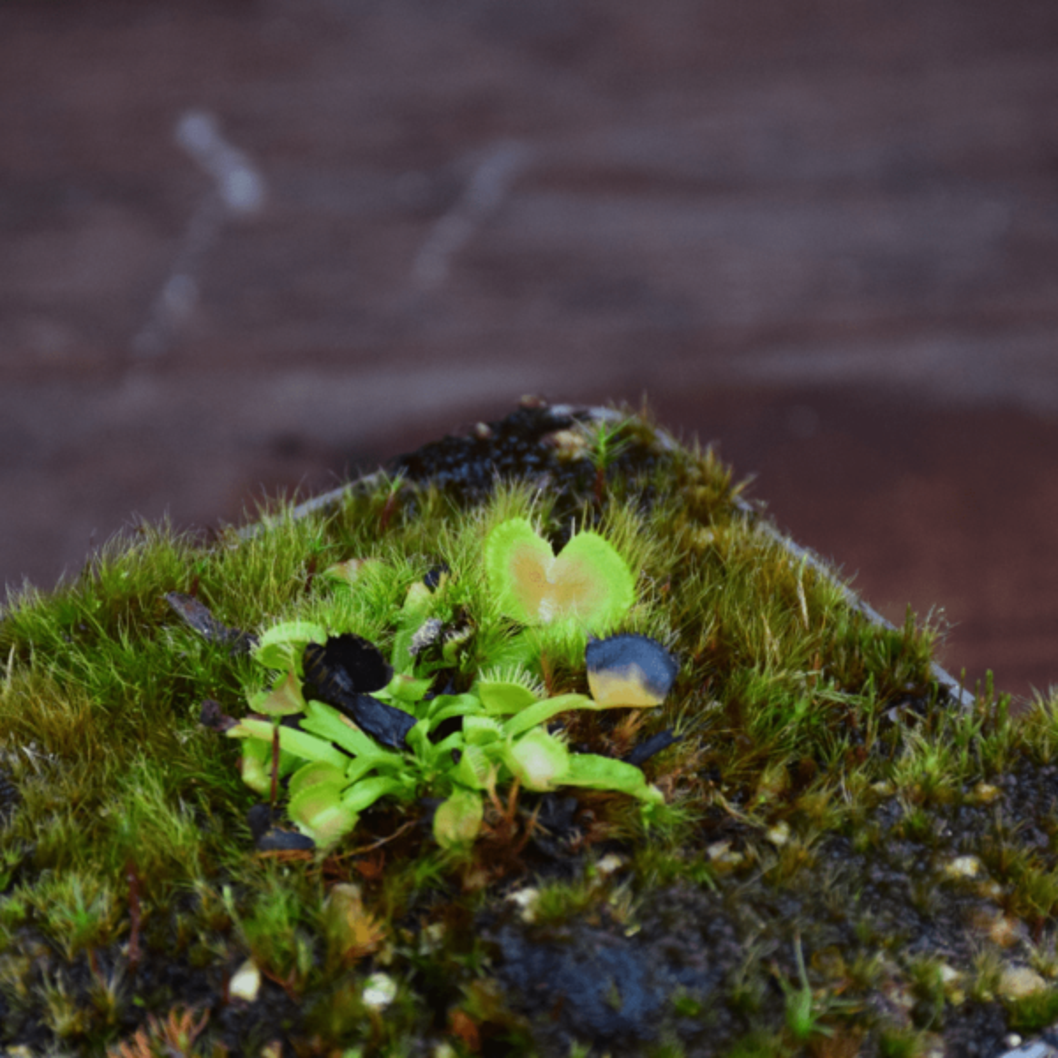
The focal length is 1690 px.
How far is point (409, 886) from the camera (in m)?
0.19
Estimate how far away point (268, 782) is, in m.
0.20
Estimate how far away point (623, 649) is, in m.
0.21
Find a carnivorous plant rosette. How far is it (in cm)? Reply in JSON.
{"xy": [409, 720], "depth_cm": 20.0}
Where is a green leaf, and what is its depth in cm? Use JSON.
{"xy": [558, 577], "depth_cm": 22.2}
